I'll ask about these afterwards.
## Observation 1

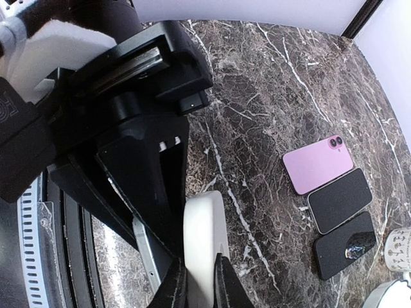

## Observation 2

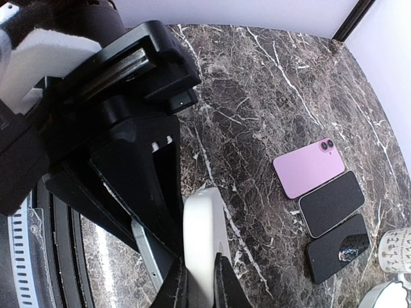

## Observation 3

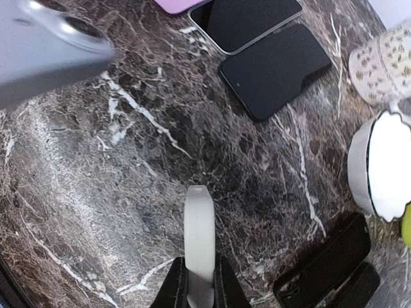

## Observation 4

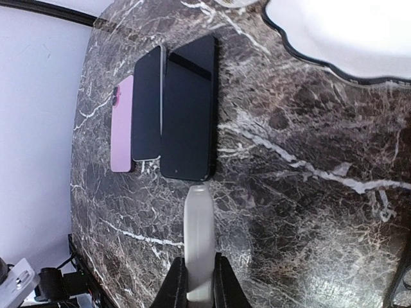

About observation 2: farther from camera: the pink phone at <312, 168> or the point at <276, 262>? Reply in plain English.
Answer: Given the pink phone at <312, 168> and the point at <276, 262>, the farther one from the lens is the pink phone at <312, 168>.
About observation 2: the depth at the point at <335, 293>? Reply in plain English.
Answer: The photo places the point at <335, 293> at a depth of 264 mm.
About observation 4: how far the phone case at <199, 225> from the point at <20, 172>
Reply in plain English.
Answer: The 3D distance between the phone case at <199, 225> and the point at <20, 172> comes to 677 mm.
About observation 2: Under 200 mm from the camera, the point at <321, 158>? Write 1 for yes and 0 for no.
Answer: 0
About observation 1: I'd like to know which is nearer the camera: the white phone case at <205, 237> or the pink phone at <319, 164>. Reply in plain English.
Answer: Looking at the white phone case at <205, 237> and the pink phone at <319, 164>, what sits nearer the lens is the white phone case.
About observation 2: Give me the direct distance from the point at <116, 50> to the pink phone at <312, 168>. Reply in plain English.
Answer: A straight line from the point at <116, 50> to the pink phone at <312, 168> would be 347 mm long.
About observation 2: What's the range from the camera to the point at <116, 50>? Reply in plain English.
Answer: The camera depth at the point at <116, 50> is 65 mm.
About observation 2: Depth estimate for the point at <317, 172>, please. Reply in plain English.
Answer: Relative to the camera, the point at <317, 172> sits at a depth of 329 mm.
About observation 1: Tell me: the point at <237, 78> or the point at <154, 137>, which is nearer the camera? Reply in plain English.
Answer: In the comparison between the point at <237, 78> and the point at <154, 137>, the closer to the camera is the point at <154, 137>.
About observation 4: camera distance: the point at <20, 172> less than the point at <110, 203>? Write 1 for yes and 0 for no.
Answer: 0
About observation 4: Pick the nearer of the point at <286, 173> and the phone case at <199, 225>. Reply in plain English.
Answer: Measured from the camera, the closer of the point at <286, 173> and the phone case at <199, 225> is the phone case at <199, 225>.
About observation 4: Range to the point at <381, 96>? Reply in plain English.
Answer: In camera coordinates, the point at <381, 96> has a depth of 102 mm.
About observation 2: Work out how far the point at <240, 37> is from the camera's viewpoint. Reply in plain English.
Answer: The photo places the point at <240, 37> at a depth of 431 mm.
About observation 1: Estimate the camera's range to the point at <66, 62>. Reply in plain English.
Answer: Relative to the camera, the point at <66, 62> sits at a depth of 62 mm.
